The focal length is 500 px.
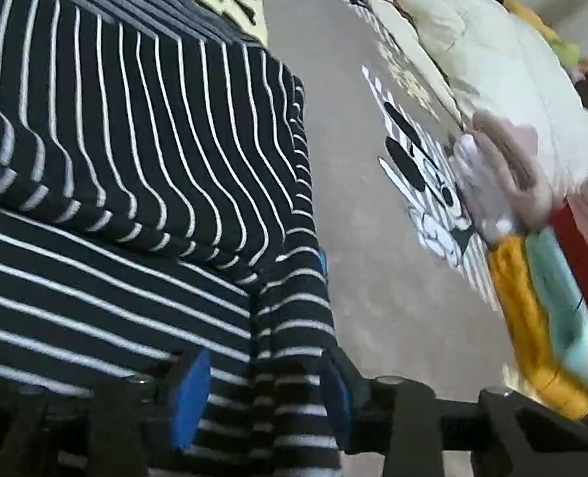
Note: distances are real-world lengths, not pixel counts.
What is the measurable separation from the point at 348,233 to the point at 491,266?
1.022 ft

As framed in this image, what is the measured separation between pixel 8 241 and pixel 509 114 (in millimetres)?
942

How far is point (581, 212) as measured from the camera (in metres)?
0.493

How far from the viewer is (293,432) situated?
163 millimetres

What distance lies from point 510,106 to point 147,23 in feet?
2.746

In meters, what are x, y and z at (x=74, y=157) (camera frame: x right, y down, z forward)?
(-0.076, -0.028, 0.159)

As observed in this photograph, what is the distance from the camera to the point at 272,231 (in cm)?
21.5

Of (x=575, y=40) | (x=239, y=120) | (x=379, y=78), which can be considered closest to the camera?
(x=239, y=120)

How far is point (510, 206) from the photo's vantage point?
563 millimetres

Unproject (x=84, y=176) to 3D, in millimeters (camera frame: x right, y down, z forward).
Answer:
(-71, -21, 157)

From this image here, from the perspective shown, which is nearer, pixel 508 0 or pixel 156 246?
pixel 156 246

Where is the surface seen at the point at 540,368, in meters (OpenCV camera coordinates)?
(0.256, 0.133, 0.456)

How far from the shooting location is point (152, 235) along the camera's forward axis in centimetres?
16.9

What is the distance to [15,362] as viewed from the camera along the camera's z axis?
0.117 meters

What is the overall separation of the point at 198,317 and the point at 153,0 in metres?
0.189

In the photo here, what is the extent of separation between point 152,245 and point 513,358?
0.425 meters

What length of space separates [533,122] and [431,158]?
468 mm

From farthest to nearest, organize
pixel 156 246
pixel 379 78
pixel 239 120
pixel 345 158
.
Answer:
pixel 379 78 → pixel 345 158 → pixel 239 120 → pixel 156 246

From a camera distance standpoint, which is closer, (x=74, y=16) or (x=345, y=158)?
(x=74, y=16)

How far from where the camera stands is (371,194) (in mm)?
393

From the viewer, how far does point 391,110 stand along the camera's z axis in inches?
22.56

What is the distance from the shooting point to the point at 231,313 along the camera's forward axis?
0.193m

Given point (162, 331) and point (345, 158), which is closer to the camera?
point (162, 331)
